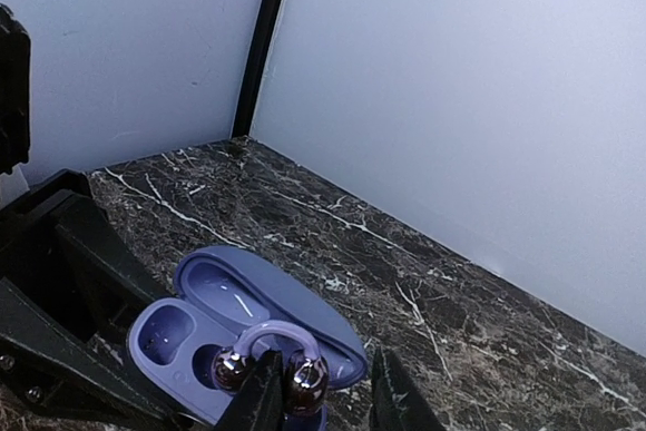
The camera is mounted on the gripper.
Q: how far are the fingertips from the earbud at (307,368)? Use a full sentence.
The earbud at (307,368) is located 0.9 cm from the end effector's fingertips.

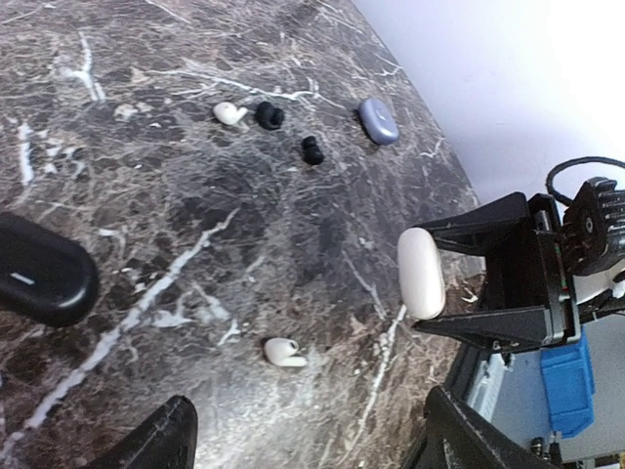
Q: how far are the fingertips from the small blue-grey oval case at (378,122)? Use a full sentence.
The small blue-grey oval case at (378,122) is located 34.1 cm from the end effector's fingertips.

